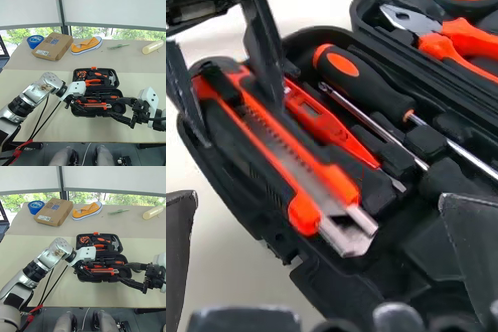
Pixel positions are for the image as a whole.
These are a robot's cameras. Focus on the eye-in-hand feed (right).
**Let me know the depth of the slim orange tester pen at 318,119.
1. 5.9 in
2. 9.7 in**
2.

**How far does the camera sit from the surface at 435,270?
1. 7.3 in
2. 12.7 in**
1.

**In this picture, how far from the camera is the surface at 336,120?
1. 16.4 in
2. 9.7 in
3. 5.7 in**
2.

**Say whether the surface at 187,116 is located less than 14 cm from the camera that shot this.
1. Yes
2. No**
2.

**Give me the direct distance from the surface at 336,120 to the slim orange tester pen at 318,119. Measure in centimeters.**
1.1 cm.

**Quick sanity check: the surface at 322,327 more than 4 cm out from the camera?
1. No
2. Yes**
2.

